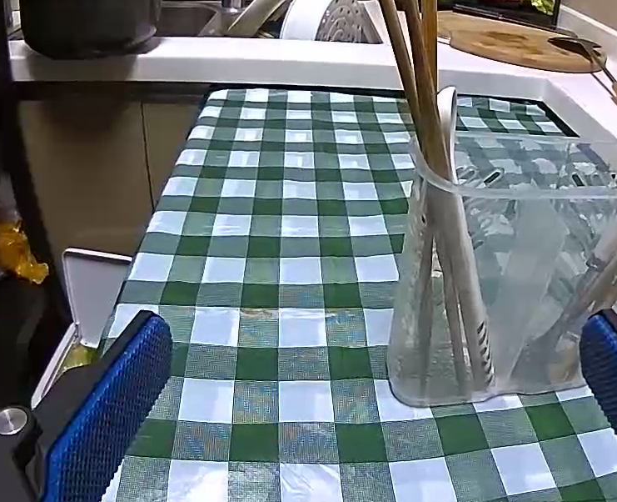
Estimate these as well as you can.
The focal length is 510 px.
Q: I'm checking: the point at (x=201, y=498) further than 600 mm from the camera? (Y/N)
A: N
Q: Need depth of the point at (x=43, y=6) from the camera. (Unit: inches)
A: 21.2 in
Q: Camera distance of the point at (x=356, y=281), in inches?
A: 15.1 in
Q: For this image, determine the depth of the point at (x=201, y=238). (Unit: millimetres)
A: 419 mm
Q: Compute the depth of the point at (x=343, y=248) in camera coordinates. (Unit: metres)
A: 0.414 m
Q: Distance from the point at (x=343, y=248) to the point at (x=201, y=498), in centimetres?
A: 23.4 cm
